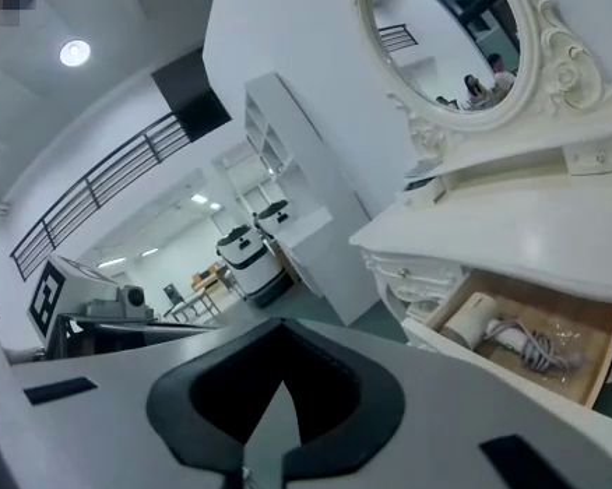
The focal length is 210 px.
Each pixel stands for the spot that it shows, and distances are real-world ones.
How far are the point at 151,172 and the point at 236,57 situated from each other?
2.434 metres

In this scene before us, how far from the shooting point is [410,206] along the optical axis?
70.9cm

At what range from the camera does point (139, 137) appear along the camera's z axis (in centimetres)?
286.4

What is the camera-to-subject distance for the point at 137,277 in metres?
4.496

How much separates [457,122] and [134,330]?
861mm

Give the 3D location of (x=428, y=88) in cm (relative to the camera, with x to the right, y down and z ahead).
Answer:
(43.8, -52.3, 56.4)

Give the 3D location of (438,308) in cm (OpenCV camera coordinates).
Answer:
(26.4, 13.2, 39.0)

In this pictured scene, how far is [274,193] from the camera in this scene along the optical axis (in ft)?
13.913

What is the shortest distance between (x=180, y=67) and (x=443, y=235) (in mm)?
4899

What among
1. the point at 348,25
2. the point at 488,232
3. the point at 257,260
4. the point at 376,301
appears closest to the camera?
the point at 488,232

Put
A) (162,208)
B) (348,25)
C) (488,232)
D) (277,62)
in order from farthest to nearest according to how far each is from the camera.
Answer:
(162,208), (277,62), (348,25), (488,232)

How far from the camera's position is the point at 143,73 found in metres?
2.599

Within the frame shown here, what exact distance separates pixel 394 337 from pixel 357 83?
1.413m

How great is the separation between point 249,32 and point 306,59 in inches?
29.50

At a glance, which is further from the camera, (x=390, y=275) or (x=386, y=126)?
(x=386, y=126)

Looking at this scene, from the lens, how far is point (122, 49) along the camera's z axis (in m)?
1.896

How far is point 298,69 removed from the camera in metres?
1.008

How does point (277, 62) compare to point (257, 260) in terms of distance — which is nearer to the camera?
point (277, 62)

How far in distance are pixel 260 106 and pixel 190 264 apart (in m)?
4.496

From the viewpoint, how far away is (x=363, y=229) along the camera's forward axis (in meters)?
0.867

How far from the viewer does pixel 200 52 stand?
9.228ft

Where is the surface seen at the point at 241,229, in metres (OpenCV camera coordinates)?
(-0.849, -0.182, 2.682)

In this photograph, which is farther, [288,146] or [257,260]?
[257,260]
